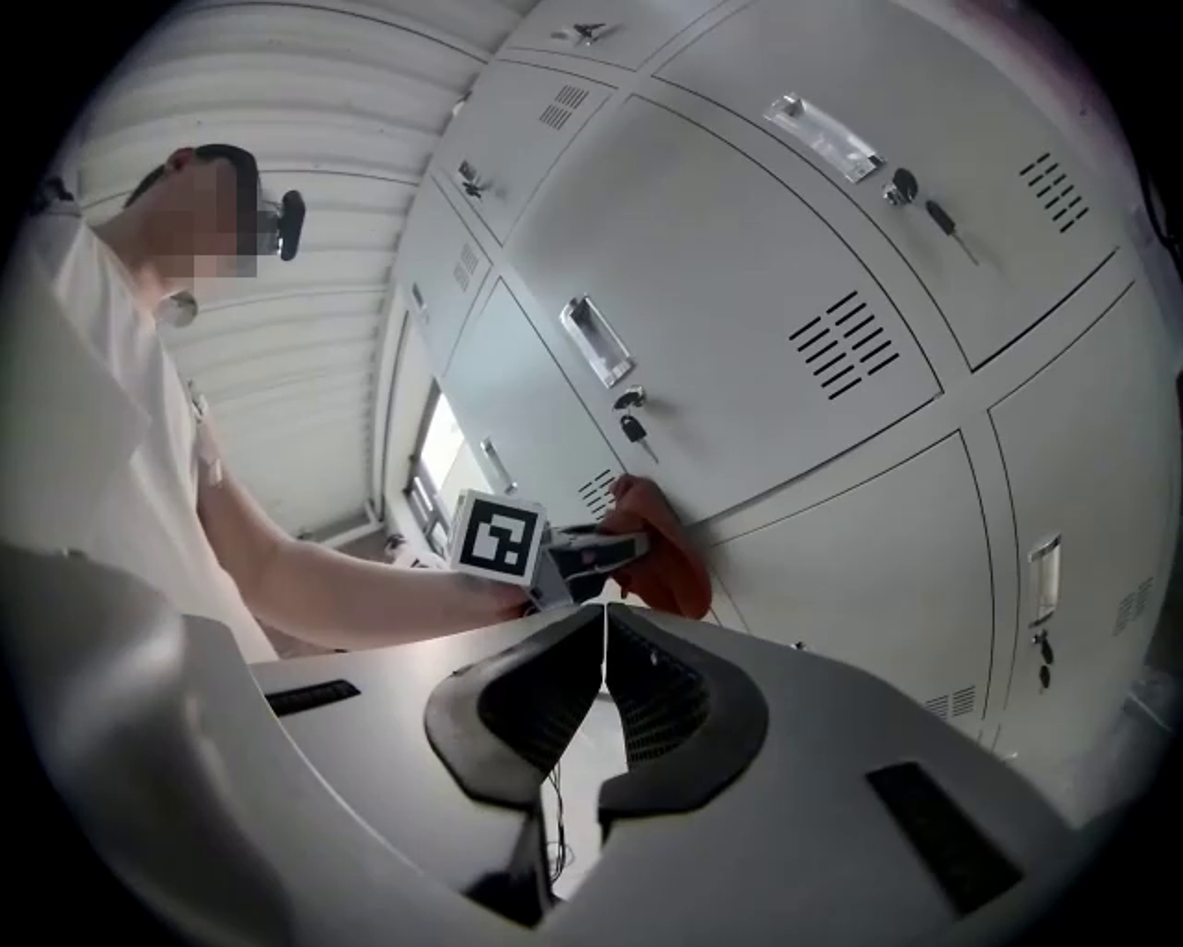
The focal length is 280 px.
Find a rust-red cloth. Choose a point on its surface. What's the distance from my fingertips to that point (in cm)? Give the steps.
Where the fingertips would meet: pixel (582, 602), depth ≈ 10.7 cm
Rust-red cloth: pixel (671, 579), depth ≈ 26.3 cm
Forward = object depth - fingertip depth = 26.3 - 10.7 = 15.6 cm
Right of the fingertips ≈ 7.9 cm
Down from the fingertips ≈ 5.5 cm
Distance = √(forward² + right² + down²) = √(15.6² + 7.9² + 5.5²) = 18.3 cm
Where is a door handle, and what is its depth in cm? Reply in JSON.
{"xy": [487, 444], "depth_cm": 46.7}
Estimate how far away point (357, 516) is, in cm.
317.3
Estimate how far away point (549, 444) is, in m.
0.374
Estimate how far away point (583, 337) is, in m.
0.288
